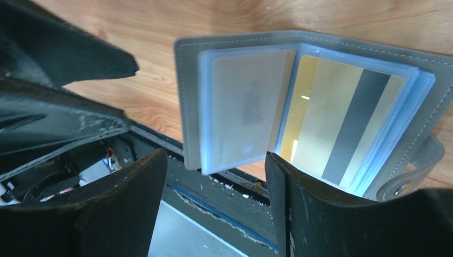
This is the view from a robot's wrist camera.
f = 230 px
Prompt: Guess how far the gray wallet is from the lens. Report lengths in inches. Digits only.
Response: 5.2

